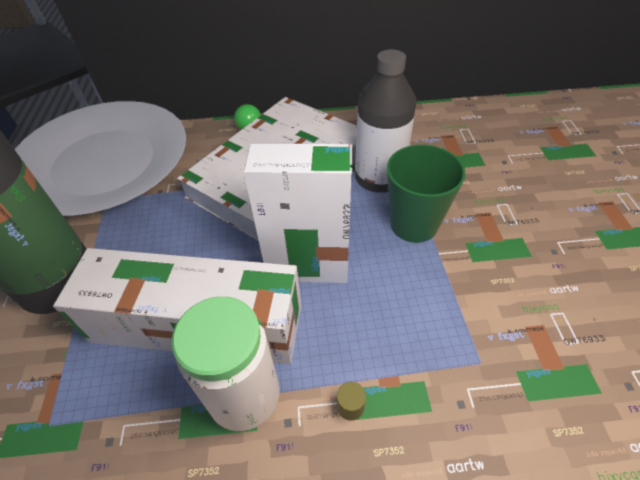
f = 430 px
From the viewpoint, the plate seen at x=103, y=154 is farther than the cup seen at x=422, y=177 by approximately 4.5 inches.
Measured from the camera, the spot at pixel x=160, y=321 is 14.9 inches away.
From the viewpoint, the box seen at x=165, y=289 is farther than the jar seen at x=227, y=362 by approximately 4.0 inches.
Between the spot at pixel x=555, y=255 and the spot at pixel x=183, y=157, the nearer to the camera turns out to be the spot at pixel x=555, y=255.
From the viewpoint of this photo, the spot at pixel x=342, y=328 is 17.4 inches away.
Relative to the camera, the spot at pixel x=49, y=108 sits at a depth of 78.9 inches.
